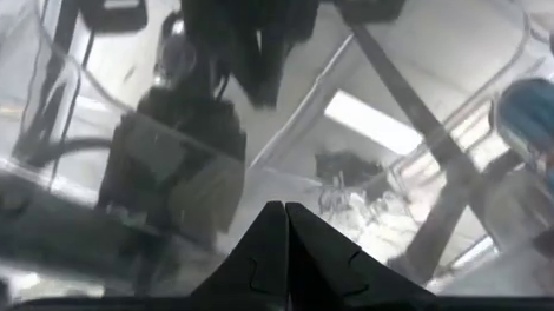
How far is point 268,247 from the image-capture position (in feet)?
0.250

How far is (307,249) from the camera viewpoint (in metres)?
0.078

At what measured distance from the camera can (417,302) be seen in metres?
0.037

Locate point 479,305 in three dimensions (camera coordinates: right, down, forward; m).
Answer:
(0.018, 0.014, 0.036)

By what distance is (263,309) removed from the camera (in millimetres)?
35

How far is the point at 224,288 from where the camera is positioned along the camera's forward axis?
6.0cm

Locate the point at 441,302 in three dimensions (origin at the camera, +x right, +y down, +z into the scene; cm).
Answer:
(1.5, 1.3, 3.6)

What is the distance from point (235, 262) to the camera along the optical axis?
0.070m

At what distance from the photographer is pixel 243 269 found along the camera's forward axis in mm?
67

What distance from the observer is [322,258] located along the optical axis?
72 mm

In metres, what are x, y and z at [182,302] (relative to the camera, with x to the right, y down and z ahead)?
(-0.009, 0.014, 0.035)

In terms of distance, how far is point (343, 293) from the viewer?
0.197 feet
